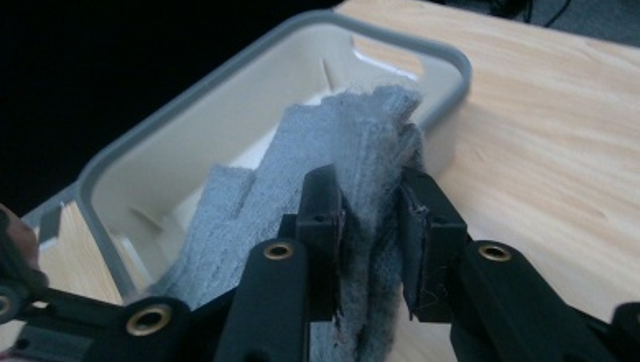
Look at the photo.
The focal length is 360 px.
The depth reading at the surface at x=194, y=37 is 947 mm.
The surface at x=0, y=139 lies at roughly 853 mm from the camera.
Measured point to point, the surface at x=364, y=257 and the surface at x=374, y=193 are 17 mm apart.
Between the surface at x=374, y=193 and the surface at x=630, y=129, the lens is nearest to the surface at x=374, y=193.
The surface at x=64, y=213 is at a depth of 396 mm.
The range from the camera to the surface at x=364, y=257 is 90 mm.
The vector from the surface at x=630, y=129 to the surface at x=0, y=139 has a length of 1151 mm.
